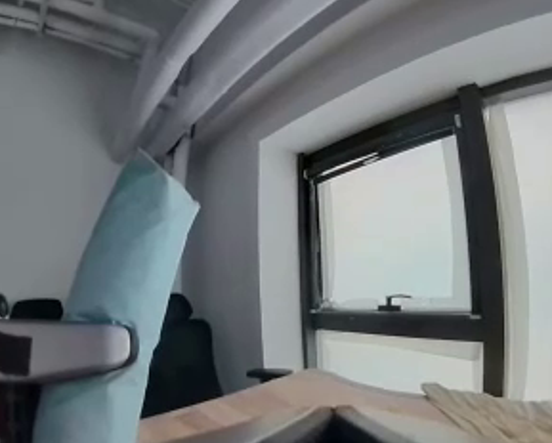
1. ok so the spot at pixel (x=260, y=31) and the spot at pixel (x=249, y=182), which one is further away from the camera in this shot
the spot at pixel (x=249, y=182)
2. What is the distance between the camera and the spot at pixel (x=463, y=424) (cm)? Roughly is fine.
about 45 centimetres
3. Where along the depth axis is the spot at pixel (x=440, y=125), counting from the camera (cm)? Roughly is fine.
about 103 centimetres
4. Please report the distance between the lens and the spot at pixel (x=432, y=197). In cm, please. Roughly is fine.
about 108 centimetres
